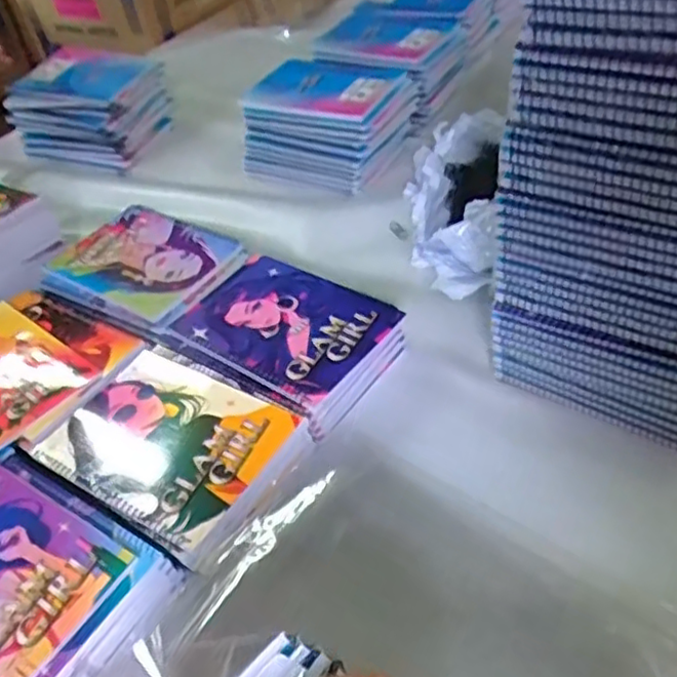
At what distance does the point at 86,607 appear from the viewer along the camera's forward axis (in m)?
0.494

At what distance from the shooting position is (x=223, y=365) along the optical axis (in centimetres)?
66.8

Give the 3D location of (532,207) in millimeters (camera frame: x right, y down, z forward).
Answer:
(146, -98, 520)

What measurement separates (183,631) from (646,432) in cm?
42.2

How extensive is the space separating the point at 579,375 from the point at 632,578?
6.59 inches

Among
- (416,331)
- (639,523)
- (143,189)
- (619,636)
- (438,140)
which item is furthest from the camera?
(143,189)

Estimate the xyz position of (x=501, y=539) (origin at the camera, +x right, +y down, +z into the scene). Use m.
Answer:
(0.132, 0.163, 0.562)

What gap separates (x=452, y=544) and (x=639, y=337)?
0.733 feet

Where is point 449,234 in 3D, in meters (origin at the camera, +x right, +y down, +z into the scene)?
(0.128, -0.119, 0.792)

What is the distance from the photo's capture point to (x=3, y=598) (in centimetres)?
50.9

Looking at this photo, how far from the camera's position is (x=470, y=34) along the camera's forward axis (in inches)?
43.31

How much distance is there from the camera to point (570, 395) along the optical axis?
2.069 ft

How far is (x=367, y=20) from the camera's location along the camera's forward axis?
1130 mm

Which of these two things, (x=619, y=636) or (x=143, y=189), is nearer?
(x=619, y=636)

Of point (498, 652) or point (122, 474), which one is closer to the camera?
point (498, 652)

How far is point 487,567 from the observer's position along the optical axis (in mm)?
549

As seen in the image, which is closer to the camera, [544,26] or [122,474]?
[544,26]

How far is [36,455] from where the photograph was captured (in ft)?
2.006

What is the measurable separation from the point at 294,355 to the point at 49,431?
0.766 feet

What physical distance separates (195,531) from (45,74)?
3.049 ft

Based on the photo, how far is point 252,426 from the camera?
1.967 feet

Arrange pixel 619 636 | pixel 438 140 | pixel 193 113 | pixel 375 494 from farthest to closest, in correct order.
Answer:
pixel 193 113 → pixel 438 140 → pixel 375 494 → pixel 619 636

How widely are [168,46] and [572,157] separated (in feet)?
4.031
